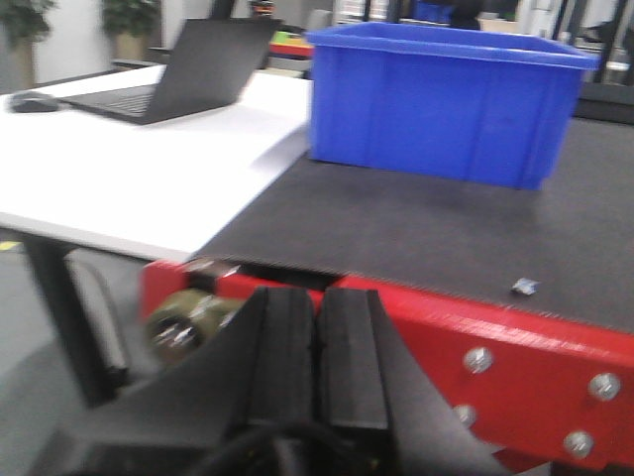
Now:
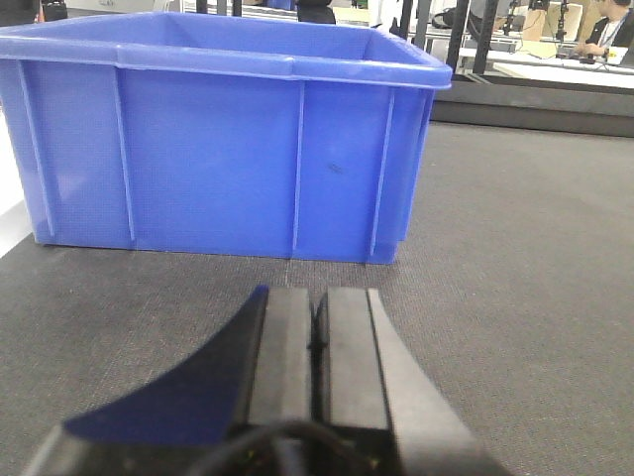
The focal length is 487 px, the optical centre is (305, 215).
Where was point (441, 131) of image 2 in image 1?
[586, 125]
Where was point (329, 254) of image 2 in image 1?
[495, 180]
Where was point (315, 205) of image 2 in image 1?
[491, 145]
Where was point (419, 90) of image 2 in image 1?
[572, 71]
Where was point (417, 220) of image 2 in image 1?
[558, 173]
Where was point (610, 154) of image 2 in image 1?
out of view
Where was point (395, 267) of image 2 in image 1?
[540, 193]
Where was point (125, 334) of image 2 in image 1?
[381, 199]
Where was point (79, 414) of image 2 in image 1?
[375, 218]
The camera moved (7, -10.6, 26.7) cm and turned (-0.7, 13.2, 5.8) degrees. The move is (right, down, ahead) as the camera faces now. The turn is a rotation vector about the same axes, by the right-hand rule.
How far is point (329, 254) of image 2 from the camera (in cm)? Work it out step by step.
Same point in image 1: (495, 180)
Lens distortion: small
With the camera's turn undone = (495, 180) rotated by (0.7, -13.2, -5.8) degrees = (370, 164)
Shift in y = 164 - 254 = -90 px
Pixels from centre = 164 - 215 = -51 px
Depth = (focal length * move down - pixels from centre * move ahead) / shift = (487 * (-10.6) - (-51) * 26.7) / (-90) = (-5162.2 - (-1361.7)) / (-90) = -3800.5 / (-90) = 42.2 cm
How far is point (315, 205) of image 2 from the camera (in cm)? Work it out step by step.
Same point in image 1: (491, 145)
Lens distortion: small
With the camera's turn undone = (491, 145) rotated by (0.7, -13.2, -5.8) degrees = (364, 131)
Shift in y = 131 - 205 = -74 px
Pixels from centre = 131 - 215 = -84 px
Depth = (focal length * move down - pixels from centre * move ahead) / shift = (487 * (-10.6) - (-84) * 26.7) / (-74) = (-5162.2 - (-2242.8)) / (-74) = -2919.4 / (-74) = 39.5 cm
